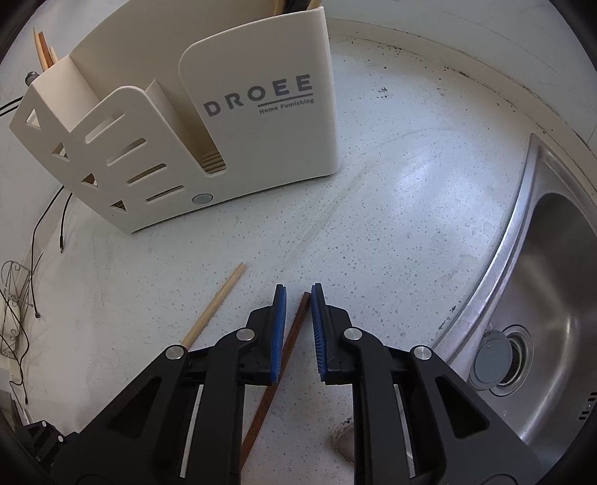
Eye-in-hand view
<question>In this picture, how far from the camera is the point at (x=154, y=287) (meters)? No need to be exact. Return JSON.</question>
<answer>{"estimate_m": 0.15}</answer>
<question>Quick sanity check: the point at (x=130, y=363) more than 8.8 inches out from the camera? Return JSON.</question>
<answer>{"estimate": false}</answer>
